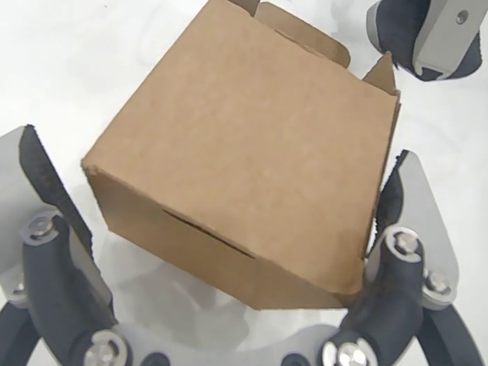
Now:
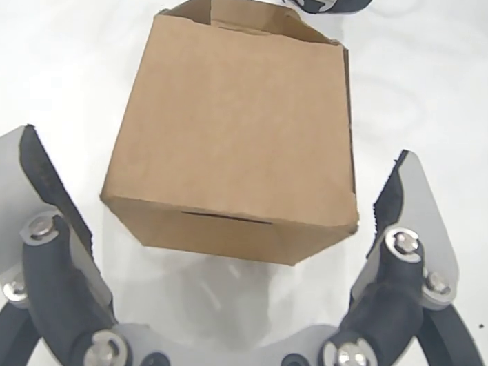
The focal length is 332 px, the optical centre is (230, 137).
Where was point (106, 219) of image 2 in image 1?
hidden
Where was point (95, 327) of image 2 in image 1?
on the gripper
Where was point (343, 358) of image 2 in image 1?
on the gripper
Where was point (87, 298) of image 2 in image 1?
on the gripper
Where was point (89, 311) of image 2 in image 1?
on the gripper
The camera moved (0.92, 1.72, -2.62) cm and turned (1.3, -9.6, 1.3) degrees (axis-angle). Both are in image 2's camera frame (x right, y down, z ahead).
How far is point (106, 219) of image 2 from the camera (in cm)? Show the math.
In image 1: hidden, so can't triangulate
Estimated depth: about 17.2 cm
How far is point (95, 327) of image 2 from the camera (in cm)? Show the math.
In image 1: it moves with the camera, so can't triangulate
Estimated depth: about 6.5 cm
